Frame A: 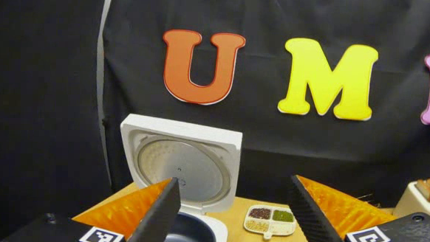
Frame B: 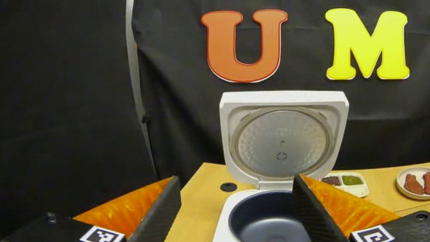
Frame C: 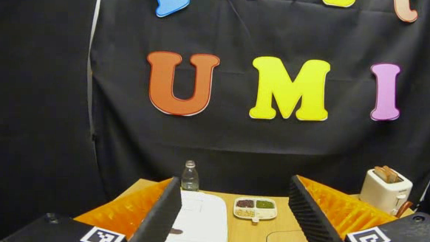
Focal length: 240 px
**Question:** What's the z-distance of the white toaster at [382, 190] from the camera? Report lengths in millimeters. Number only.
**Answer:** 589

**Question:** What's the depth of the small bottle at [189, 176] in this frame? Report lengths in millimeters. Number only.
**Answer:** 744

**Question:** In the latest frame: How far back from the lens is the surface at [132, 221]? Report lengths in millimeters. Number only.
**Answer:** 99

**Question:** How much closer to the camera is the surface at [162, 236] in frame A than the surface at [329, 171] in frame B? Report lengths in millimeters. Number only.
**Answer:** 319

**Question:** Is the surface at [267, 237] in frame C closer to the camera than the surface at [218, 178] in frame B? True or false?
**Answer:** True.

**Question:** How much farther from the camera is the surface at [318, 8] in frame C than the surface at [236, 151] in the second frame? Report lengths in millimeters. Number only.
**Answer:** 348

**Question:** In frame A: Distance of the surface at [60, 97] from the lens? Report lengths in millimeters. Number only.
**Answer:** 746

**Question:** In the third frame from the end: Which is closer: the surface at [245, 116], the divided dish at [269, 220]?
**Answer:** divided dish at [269, 220]

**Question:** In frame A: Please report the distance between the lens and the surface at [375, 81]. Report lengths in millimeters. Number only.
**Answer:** 637

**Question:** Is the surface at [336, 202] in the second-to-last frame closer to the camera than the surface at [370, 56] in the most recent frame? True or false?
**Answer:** True.

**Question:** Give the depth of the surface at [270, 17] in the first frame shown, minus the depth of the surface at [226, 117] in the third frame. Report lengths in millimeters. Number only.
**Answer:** -243

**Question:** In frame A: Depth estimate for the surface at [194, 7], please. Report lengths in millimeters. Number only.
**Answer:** 758

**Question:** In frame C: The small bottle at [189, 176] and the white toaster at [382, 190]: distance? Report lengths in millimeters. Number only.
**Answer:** 625

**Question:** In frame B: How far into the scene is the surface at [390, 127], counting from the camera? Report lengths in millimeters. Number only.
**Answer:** 700

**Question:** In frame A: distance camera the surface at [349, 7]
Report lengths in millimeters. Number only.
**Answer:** 593

